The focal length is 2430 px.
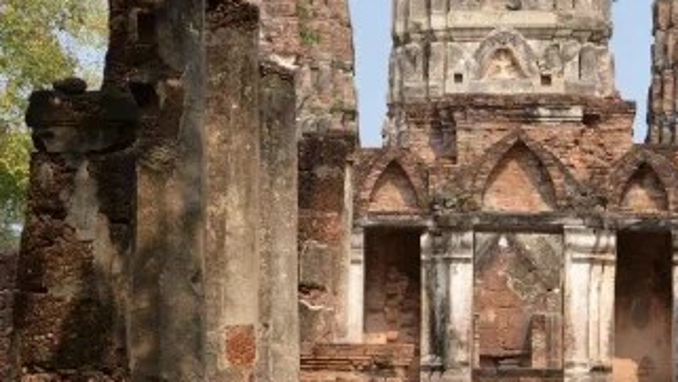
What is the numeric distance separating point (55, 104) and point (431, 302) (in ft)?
75.0

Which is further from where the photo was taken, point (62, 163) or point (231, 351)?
point (231, 351)

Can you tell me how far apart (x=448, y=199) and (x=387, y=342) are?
11.0 m

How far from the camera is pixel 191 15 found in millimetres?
15779

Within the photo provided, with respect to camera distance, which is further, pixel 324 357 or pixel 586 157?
pixel 586 157

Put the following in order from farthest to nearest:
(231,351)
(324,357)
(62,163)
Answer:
(324,357) → (231,351) → (62,163)

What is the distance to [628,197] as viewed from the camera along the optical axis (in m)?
36.4

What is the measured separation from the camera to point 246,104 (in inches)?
716

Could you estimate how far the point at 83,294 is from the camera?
13033 millimetres

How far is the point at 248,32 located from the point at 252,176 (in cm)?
107

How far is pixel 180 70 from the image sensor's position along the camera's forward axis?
1564 centimetres

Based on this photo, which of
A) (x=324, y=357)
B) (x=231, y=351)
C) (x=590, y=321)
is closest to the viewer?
(x=231, y=351)

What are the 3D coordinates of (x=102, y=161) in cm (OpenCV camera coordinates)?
(-127, -16, 1320)

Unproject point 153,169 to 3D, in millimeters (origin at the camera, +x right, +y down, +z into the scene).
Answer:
(-1177, -134, 15595)

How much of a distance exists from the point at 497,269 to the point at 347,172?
1235cm

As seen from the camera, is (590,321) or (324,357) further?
(590,321)

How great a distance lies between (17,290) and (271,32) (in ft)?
129

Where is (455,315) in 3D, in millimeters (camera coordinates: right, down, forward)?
(1686, 1813, 35341)

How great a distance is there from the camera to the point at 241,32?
18167 mm

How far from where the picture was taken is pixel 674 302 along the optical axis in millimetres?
35060

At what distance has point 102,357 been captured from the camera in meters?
13.1

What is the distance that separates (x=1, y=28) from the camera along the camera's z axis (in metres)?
34.6

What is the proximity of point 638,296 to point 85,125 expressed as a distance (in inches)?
1053
